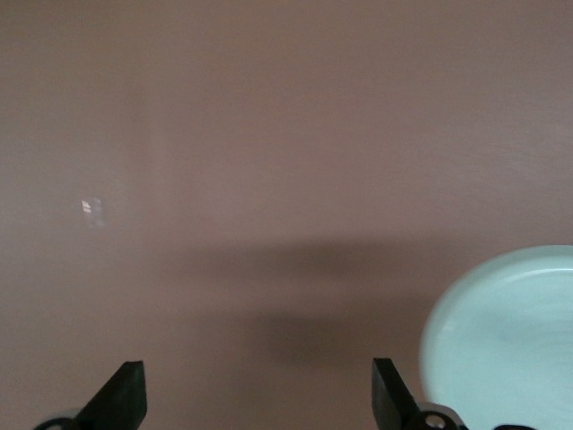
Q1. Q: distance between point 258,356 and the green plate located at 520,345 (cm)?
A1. Around 20.7 cm

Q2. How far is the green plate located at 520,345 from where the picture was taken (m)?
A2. Around 0.266 m

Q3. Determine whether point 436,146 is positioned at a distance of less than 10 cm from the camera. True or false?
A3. False

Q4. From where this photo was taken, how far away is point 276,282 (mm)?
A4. Around 333 mm

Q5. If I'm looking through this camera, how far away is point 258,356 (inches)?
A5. Around 13.4 in

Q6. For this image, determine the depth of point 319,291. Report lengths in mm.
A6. Around 321 mm

